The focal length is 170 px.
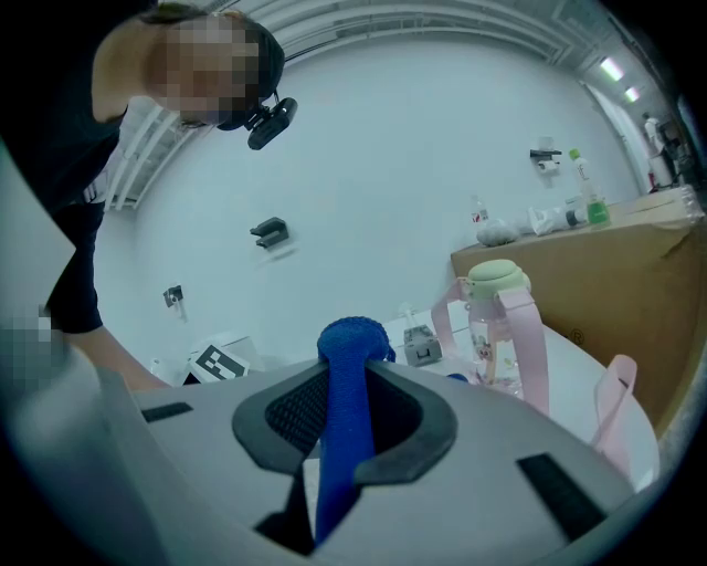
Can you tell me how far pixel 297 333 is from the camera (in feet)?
2.917

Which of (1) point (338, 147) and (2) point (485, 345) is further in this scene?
(1) point (338, 147)

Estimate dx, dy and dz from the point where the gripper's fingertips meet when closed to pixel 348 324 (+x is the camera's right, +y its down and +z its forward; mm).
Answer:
(5, -22, 4)

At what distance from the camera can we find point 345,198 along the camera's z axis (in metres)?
0.801

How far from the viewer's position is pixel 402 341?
0.444 metres

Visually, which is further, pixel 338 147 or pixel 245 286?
pixel 245 286

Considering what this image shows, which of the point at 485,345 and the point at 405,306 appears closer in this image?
the point at 485,345

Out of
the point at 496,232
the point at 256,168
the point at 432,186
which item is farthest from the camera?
the point at 256,168

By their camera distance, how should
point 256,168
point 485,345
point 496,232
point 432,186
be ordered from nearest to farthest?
point 485,345 < point 496,232 < point 432,186 < point 256,168

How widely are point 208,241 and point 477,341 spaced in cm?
146.3

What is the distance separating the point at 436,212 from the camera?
0.734 m

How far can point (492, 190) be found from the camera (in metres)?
0.673

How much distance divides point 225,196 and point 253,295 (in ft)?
2.382

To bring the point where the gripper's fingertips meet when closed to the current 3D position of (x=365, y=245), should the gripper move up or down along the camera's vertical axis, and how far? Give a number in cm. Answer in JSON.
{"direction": "up", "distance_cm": 21.4}

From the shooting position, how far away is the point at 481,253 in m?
0.476

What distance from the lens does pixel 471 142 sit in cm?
66.6

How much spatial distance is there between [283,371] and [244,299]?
106.0 cm

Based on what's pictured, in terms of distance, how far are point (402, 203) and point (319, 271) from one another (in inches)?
21.11

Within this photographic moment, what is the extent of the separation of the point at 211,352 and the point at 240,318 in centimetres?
98.4

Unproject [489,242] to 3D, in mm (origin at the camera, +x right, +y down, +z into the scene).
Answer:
(508, -133, 497)

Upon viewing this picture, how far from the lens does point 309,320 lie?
2.861 feet

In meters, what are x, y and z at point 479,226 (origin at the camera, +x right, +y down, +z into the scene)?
(0.561, -0.230, 0.599)

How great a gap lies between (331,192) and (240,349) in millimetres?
903

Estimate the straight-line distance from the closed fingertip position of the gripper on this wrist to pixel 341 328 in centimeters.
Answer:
2.0

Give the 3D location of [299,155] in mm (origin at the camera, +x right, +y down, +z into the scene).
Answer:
(-298, -727, 826)

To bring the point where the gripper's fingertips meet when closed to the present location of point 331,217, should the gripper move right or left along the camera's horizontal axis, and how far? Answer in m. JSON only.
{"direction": "left", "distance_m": 0.089}

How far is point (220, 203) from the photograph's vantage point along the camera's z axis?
931 mm
